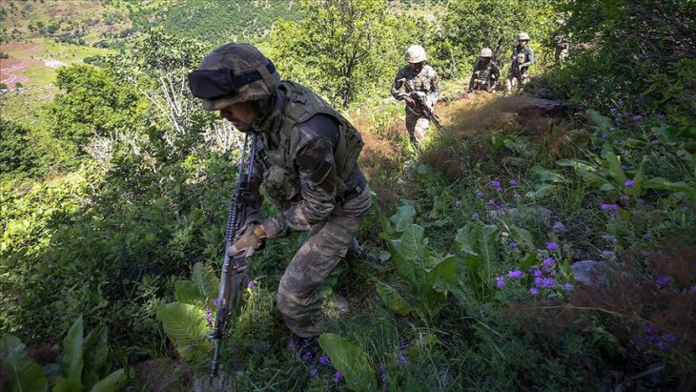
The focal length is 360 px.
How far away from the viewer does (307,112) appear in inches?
84.8

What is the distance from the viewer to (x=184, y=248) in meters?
3.45

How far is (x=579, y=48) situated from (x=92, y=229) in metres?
6.39

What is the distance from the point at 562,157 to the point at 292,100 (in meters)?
3.35

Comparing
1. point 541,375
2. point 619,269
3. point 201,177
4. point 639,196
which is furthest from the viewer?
point 201,177

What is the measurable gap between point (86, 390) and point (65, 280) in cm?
90

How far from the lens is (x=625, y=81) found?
4.46 meters

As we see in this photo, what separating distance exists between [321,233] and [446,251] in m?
1.35

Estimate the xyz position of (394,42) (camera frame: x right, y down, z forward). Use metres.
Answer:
(2.91, -9.65, 22.84)

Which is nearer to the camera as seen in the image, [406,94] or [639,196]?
[639,196]

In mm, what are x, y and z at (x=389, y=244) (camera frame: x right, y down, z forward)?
(314, 368, 2752)

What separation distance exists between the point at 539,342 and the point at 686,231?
3.47ft

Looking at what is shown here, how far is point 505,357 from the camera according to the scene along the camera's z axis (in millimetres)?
1769

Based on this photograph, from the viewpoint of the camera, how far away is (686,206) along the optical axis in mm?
2400

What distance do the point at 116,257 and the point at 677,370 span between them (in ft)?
12.1

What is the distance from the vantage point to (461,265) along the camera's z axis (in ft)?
8.07

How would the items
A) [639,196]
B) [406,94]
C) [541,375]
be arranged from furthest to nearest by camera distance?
[406,94], [639,196], [541,375]

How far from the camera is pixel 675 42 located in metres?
3.86

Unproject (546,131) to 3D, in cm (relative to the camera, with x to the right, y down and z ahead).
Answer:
(254, -83, 464)

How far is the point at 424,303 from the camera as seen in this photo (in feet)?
7.80

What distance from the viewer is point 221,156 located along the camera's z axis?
4434mm

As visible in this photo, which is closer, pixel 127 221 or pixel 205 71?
pixel 205 71

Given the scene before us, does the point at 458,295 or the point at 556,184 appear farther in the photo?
the point at 556,184
